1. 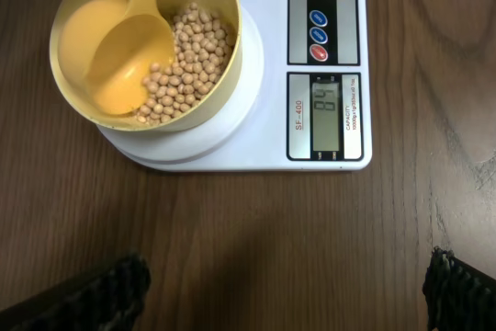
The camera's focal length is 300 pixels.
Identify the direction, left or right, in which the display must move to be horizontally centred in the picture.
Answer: left
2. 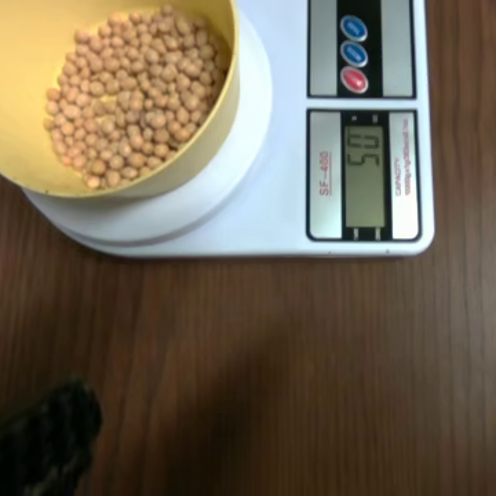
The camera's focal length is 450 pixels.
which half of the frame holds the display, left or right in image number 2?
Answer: right
